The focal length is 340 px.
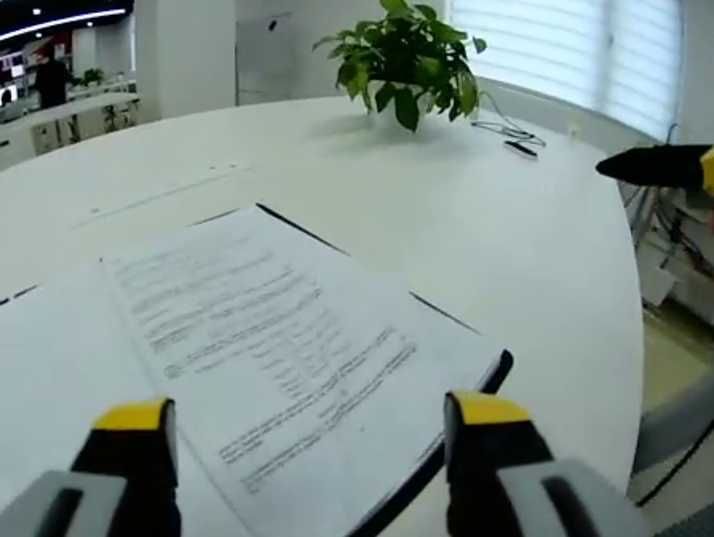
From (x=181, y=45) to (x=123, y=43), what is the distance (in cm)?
470.2

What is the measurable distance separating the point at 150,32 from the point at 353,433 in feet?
9.544

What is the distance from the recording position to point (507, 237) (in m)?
0.378

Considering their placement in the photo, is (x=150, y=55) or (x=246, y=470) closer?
(x=246, y=470)

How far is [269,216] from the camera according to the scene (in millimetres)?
341

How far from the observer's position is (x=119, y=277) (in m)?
0.231

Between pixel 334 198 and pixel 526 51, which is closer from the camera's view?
pixel 334 198

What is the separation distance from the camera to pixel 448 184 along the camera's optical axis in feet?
1.660

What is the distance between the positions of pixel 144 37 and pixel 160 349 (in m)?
2.939

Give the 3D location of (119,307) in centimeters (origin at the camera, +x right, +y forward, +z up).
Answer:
(-17.5, 20.4, -3.3)

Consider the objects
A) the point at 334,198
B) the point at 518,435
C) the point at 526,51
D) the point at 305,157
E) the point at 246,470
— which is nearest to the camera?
the point at 518,435

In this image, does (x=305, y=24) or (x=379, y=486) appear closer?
(x=379, y=486)

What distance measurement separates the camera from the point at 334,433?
158 millimetres

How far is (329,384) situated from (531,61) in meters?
2.365

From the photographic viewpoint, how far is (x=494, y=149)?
0.786 metres

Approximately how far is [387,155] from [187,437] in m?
0.562

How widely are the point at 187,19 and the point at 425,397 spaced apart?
2899mm

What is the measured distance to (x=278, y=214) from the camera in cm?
36.3

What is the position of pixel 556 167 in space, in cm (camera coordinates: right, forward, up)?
(54.1, 75.2, 25.3)

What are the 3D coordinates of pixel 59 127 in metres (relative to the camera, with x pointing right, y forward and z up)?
(-3.673, 2.691, 1.747)

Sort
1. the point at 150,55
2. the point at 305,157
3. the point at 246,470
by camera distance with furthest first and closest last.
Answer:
1. the point at 150,55
2. the point at 305,157
3. the point at 246,470

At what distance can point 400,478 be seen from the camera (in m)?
0.140

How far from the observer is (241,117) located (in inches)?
32.85
